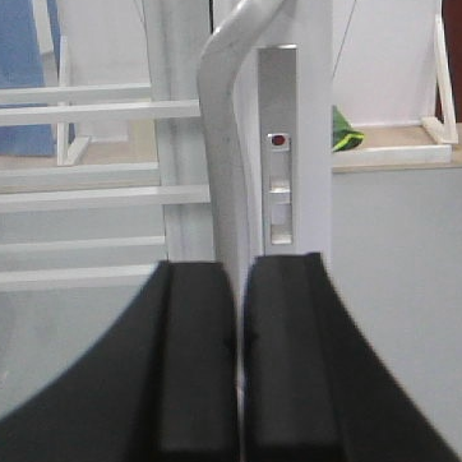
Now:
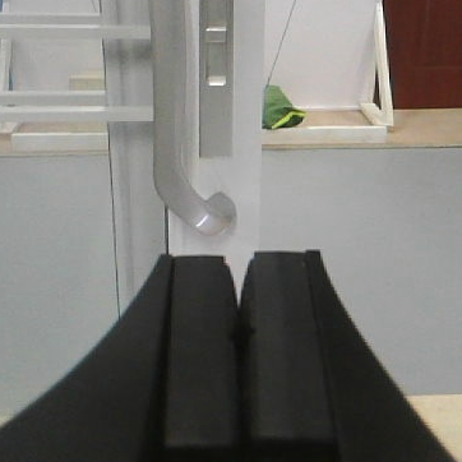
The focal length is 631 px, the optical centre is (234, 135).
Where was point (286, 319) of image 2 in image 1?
on the gripper
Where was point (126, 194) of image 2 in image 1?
hidden
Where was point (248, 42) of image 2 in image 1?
[314, 206]
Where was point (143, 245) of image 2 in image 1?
hidden
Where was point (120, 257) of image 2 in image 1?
hidden
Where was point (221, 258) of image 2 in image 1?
on the gripper
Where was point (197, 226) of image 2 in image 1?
hidden
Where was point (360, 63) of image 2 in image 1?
[420, 76]
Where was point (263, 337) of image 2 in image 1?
on the gripper
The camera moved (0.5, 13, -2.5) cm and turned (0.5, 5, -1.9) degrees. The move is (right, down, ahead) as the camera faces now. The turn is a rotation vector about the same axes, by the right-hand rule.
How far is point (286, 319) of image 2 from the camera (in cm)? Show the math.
Match in image 1: it moves with the camera, so can't triangulate
Estimated depth ≈ 9.2 cm
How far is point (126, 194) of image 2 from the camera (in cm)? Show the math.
Match in image 1: hidden, so can't triangulate
Estimated depth ≈ 52.3 cm
